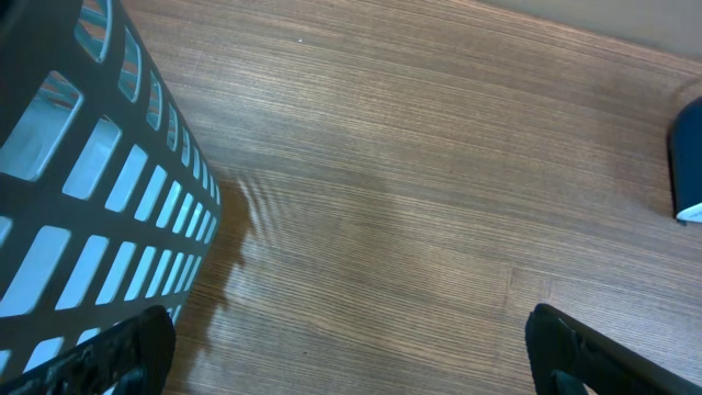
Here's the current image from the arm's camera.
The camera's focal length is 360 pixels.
What's the camera depth reading for the spot at x=470, y=120? Use inches. roughly 14.2 inches
What's the camera depth reading for the spot at x=238, y=81? Use inches. roughly 14.1 inches
What's the camera depth reading for the spot at x=38, y=199? Use inches. roughly 4.0 inches
What's the camera depth reading for the spot at x=43, y=195? Use inches. roughly 4.0 inches
What's the camera depth reading for the spot at x=578, y=111? Use inches. roughly 14.6 inches
What's the camera depth reading for the spot at x=476, y=177? Use inches. roughly 13.6 inches
In the actual world, the spot at x=43, y=195 is how far from the spot at x=470, y=120? Use inches. roughly 13.4 inches
